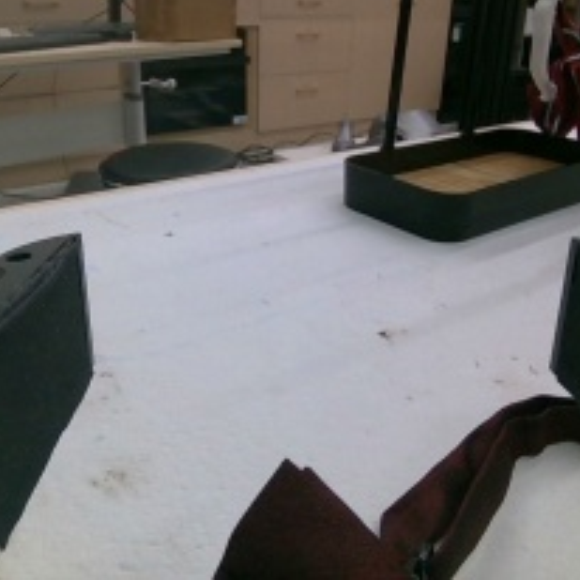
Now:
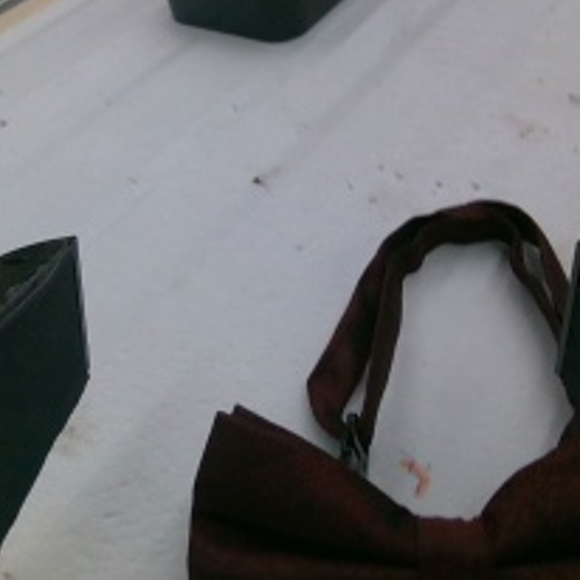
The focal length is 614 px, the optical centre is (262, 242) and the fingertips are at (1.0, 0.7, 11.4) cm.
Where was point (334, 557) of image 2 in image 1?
out of view
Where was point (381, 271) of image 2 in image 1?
[494, 433]
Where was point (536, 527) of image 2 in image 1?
out of view
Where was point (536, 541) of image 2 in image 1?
out of view
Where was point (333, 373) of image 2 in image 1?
[416, 514]
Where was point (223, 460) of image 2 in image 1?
[274, 508]
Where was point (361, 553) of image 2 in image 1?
out of view
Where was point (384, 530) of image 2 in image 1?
out of view
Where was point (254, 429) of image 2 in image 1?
[316, 488]
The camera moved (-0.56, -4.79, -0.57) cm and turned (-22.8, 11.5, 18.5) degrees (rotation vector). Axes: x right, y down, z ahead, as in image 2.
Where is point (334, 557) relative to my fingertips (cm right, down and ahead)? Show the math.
Same point in image 1: out of view, so can't triangulate
Depth: about 14.6 cm
Right of the camera = (x - centre x) * depth / focal length = (334 - 262) * 14.6 / 614 = 1.7 cm
Down from the camera = (y - centre y) * depth / focal length = (557 - 242) * 14.6 / 614 = 7.5 cm
From the fingertips = (right, down, depth) - fingertips = (1.7, 7.5, 14.6) - (1.0, 0.7, 11.4) = (0.7, 6.8, 3.2) cm
If I closed now, would that point be between the fingertips? no
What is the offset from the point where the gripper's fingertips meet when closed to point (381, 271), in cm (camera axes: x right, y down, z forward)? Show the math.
Same point in image 1: (494, 433)
Lens distortion: small
Corrected for the turn = (494, 433) rotated by (22.8, -11.5, -18.5) degrees = (365, 125)
Parallax in y = 125 - 271 = -146 px
Pixels from centre = 125 - 242 = -117 px
Depth = (focal length * move down - pixels from centre * move ahead) / parallax = (614 * (-4.79) - (-117) * (-0.57)) / (-146) = (-2941.06 - 66.69) / (-146) = -3007.75 / (-146) = 20.6 cm
Right of the camera = (x - centre x) * depth / focal length = (381 - 262) * 20.6 / 614 = 4.0 cm
Down from the camera = (y - centre y) * depth / focal length = (271 - 242) * 20.6 / 614 = 1.0 cm
From the fingertips = (right, down, depth) - fingertips = (4.0, 1.0, 20.6) - (1.0, 0.7, 11.4) = (3.0, 0.3, 9.2) cm
If I closed now, would that point be between the fingertips? no
